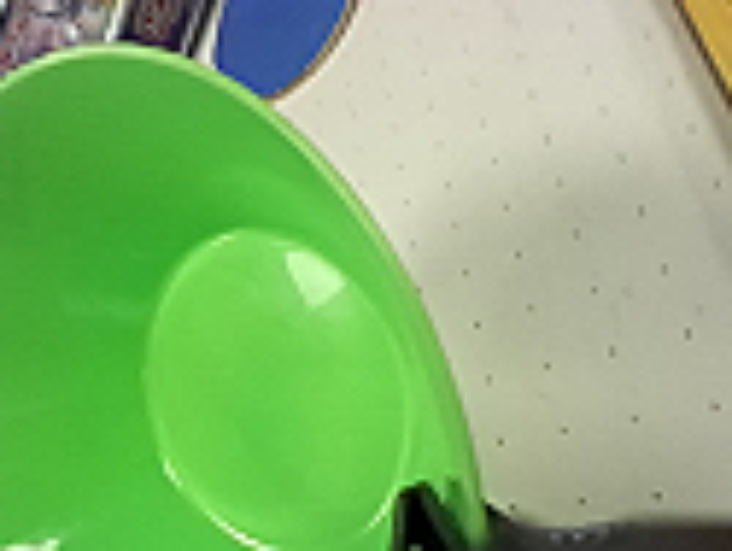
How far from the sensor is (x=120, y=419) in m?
0.20

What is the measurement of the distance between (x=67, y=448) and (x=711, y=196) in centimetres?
24.9

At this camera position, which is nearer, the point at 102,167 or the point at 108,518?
the point at 102,167

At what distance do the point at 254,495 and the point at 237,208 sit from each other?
0.10 meters

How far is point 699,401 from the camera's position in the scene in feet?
0.58

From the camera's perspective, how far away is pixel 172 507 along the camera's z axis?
19.1cm

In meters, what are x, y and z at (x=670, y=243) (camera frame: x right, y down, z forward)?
(0.112, -0.012, 0.195)

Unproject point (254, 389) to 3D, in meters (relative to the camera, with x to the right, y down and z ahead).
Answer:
(-0.037, 0.039, 0.178)

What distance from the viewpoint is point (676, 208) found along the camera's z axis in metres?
0.20

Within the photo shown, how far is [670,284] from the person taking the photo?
0.19 metres

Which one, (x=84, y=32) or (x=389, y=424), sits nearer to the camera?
(x=389, y=424)

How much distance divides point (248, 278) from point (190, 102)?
0.215ft

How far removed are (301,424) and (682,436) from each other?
126 millimetres

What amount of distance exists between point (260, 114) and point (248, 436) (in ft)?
0.38

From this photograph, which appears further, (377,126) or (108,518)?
(377,126)

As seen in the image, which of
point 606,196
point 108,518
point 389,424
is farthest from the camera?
point 606,196

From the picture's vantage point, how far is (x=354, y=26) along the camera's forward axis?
349 mm

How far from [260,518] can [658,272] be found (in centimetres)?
16.7

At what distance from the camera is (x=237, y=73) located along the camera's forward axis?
0.41 metres

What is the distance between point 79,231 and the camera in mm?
176

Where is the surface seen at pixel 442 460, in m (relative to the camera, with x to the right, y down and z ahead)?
(0.016, 0.039, 0.113)

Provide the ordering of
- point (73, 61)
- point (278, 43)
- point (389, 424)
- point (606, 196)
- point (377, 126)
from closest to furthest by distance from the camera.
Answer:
point (73, 61) → point (389, 424) → point (606, 196) → point (377, 126) → point (278, 43)

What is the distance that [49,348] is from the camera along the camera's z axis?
188 millimetres
